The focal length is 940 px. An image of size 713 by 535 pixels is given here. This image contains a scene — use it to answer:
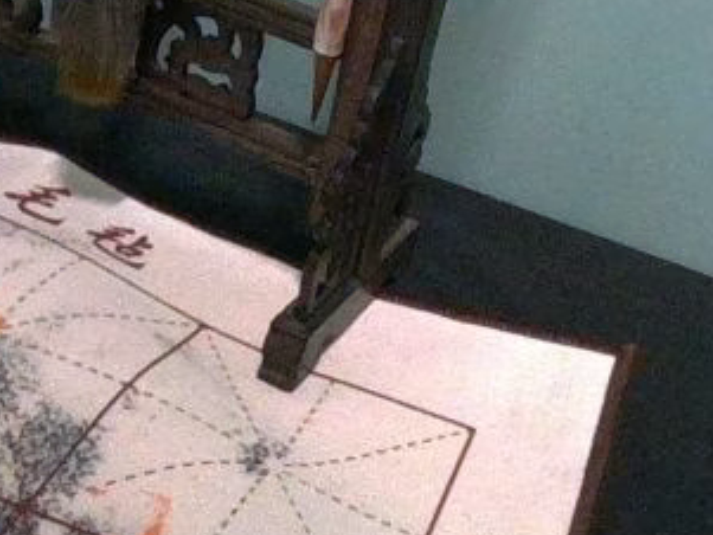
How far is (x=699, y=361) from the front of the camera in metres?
0.362

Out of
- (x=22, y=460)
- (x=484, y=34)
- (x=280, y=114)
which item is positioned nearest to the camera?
(x=22, y=460)

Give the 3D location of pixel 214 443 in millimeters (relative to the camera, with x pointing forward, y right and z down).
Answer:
(278, -42, 53)

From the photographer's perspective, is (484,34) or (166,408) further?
(484,34)

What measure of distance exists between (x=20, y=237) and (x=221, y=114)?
0.084 metres

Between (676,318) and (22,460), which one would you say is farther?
(676,318)

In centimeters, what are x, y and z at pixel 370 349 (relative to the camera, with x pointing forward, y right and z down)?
(33.1, 0.5, 2.9)

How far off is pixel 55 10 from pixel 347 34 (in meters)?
0.097

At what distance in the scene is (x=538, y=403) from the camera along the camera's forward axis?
0.315m

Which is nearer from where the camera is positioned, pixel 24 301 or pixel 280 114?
pixel 24 301

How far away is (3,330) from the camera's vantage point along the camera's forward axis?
301mm

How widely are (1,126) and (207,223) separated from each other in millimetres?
108

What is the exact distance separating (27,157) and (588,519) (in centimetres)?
26.0

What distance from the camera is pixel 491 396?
317 millimetres

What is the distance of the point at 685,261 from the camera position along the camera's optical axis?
422mm

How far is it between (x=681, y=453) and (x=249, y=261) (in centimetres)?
17.5

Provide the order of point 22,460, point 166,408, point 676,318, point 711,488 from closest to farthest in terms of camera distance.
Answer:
point 22,460 → point 166,408 → point 711,488 → point 676,318

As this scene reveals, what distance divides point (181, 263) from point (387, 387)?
0.312 feet

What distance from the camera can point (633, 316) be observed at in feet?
1.248

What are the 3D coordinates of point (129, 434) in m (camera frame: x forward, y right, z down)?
(0.274, -0.066, 0.049)

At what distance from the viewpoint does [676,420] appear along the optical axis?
332 mm

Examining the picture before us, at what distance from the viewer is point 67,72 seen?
1.060ft

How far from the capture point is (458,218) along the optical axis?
1.380 ft
